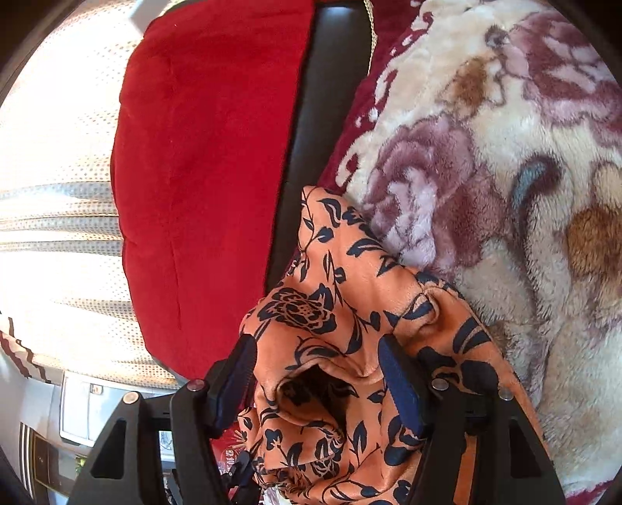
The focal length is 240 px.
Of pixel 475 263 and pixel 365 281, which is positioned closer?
pixel 475 263

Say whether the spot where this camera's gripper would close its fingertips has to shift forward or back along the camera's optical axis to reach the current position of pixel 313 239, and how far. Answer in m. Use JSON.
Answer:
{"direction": "forward", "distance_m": 0.085}

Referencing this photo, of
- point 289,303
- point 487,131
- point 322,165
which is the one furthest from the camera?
point 322,165

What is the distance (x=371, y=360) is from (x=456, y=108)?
0.163 metres

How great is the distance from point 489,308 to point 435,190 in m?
0.075

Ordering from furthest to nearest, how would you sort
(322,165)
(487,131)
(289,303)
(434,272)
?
1. (322,165)
2. (289,303)
3. (434,272)
4. (487,131)

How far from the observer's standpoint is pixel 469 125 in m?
0.091

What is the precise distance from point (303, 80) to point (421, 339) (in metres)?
0.316

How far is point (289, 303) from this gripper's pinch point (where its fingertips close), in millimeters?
67

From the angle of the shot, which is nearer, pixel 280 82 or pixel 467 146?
pixel 467 146

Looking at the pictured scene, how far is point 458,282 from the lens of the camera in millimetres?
104

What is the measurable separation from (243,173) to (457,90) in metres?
0.311

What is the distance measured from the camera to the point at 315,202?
0.216 metres

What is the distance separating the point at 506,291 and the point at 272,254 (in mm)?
352

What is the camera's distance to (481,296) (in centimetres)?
9.0

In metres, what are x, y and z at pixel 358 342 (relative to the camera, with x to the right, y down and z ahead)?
(0.029, 0.047, 0.148)

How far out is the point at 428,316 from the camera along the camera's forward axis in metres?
0.099

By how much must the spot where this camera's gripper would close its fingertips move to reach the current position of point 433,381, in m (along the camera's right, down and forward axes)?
(0.042, 0.004, -0.058)

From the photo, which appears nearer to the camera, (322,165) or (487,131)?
(487,131)

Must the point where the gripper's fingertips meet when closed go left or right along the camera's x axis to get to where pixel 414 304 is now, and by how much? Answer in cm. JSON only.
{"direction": "right", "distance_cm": 4.7}

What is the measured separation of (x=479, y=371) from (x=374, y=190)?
0.498 ft

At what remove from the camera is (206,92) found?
0.891ft

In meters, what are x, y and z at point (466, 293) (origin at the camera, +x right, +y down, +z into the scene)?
(0.074, 0.012, 0.099)

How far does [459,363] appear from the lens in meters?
0.082

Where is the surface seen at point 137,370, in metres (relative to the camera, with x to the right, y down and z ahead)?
(-1.106, 0.640, 1.094)

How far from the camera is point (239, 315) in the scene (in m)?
0.508

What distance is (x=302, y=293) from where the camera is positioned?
21.0 cm
